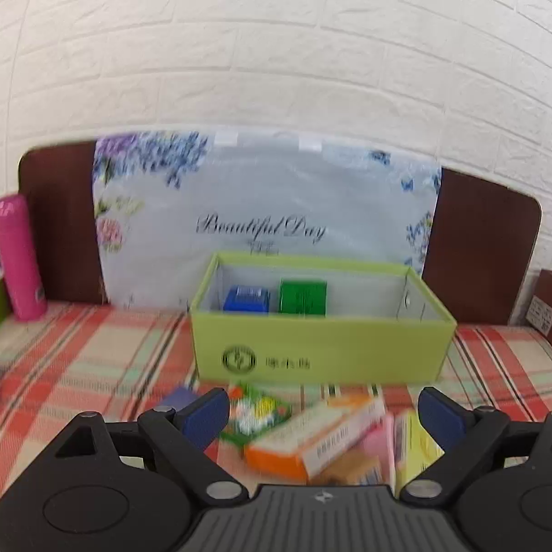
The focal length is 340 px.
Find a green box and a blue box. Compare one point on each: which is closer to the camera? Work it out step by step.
Green box: at (303, 297), depth ≈ 45.7 cm
Blue box: at (247, 299), depth ≈ 40.6 cm
Comparison: 40.6 < 45.7
Closer to the camera: blue box
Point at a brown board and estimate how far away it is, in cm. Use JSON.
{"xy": [478, 256], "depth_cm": 49.7}
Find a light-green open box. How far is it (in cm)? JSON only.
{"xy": [328, 347], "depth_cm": 34.2}
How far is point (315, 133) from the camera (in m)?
0.407
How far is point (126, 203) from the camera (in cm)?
38.7
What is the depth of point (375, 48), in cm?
35.4
